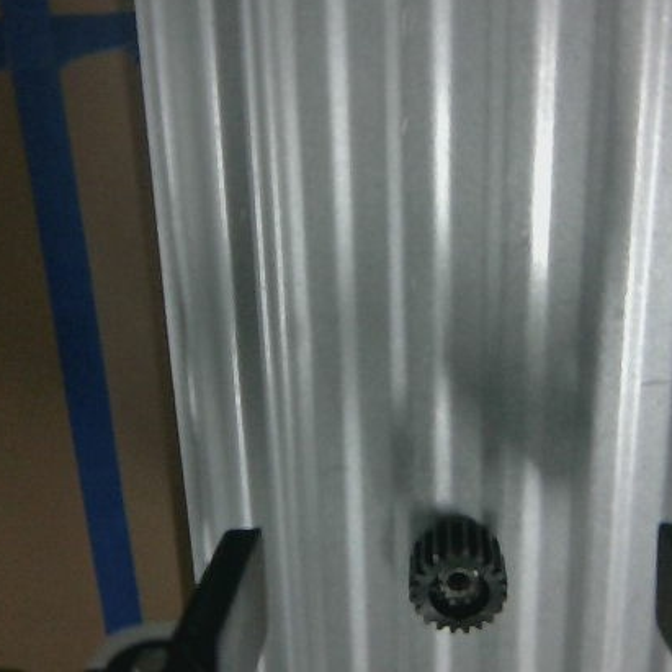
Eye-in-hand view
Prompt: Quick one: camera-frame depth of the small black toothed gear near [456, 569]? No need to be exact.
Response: 0.16 m or so.

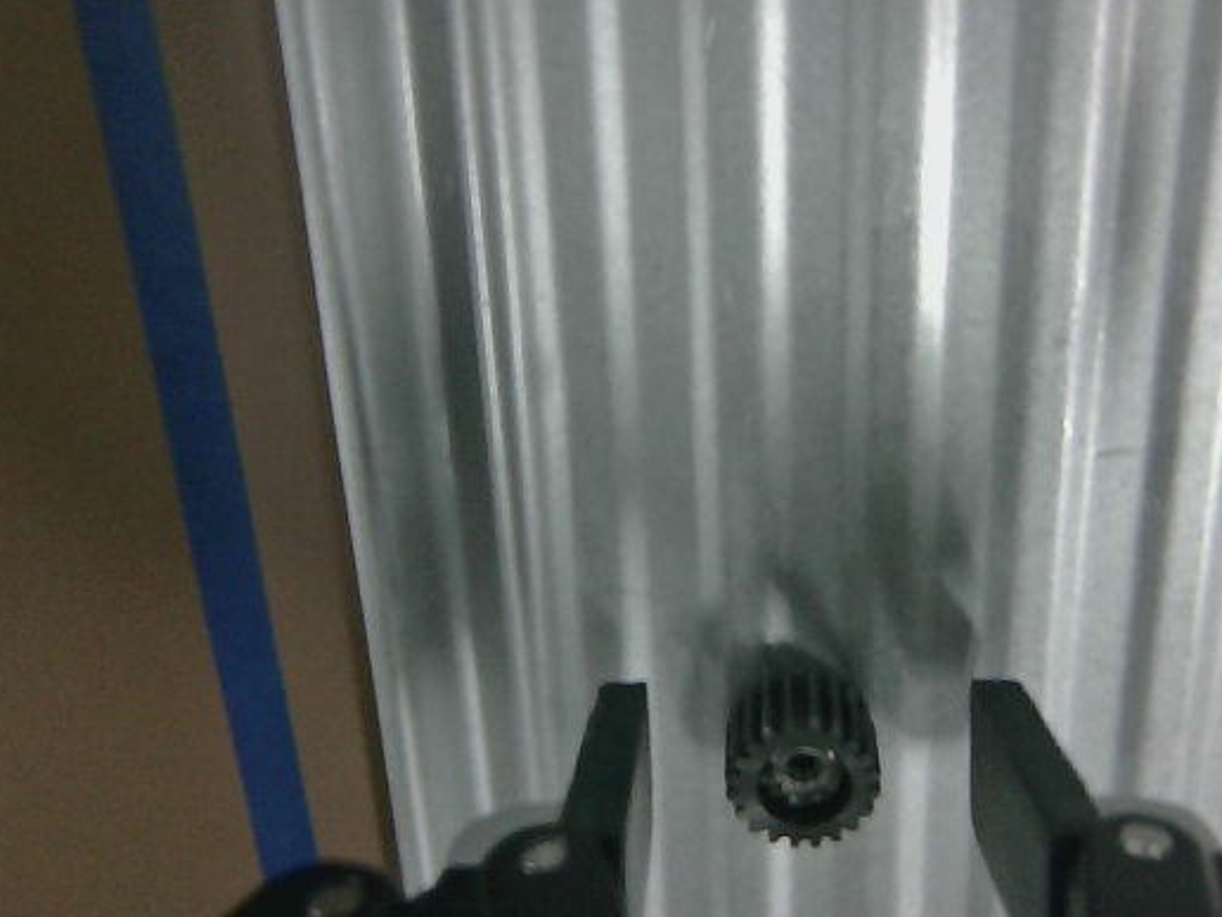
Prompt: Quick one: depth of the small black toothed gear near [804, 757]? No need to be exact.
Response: 0.15 m or so.

